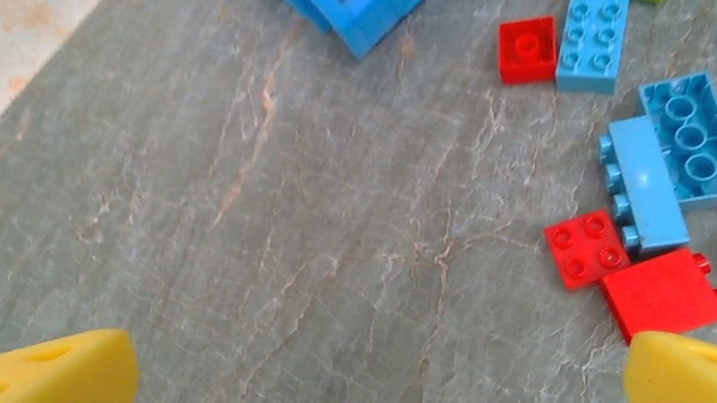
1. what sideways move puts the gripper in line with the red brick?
12.1 cm right
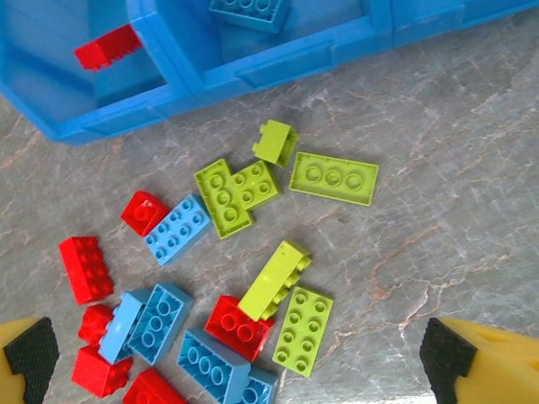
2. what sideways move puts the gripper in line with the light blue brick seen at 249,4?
1.1 cm right
